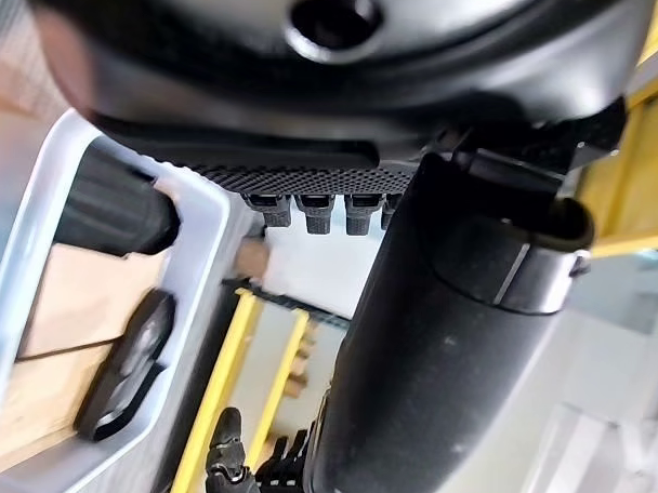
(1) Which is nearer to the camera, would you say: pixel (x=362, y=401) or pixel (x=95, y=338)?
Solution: Pixel (x=362, y=401)
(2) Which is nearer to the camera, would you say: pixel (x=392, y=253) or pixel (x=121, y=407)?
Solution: Pixel (x=392, y=253)
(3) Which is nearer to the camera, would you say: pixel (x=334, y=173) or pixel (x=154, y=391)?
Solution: Pixel (x=334, y=173)
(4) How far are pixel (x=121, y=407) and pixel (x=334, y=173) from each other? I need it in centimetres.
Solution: 79.2 centimeters
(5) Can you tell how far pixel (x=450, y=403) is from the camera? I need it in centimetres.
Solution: 6.5 centimeters
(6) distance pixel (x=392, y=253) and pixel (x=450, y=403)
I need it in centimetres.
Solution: 3.4 centimeters
